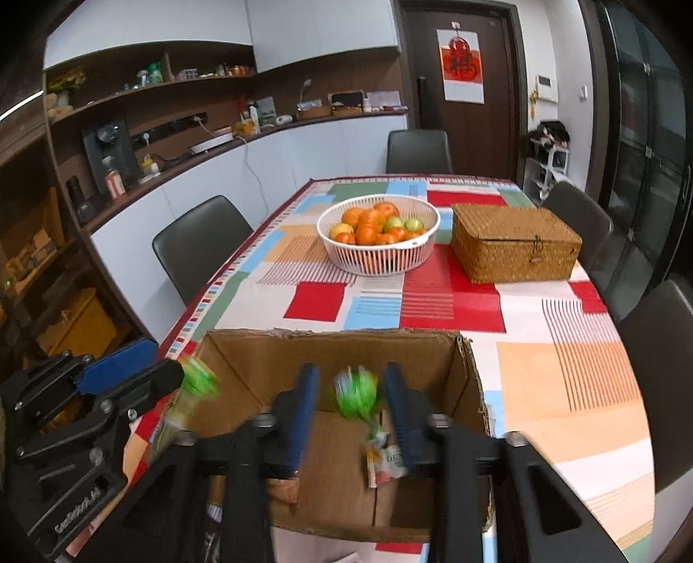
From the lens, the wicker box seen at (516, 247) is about 39.4cm away.
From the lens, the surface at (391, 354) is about 21.7cm away.
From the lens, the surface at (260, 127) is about 158.1cm away.
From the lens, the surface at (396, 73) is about 144.5cm away.
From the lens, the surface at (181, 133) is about 120.7cm away.
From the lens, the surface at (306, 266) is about 56.9cm away.
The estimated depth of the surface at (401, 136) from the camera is 138.5cm.
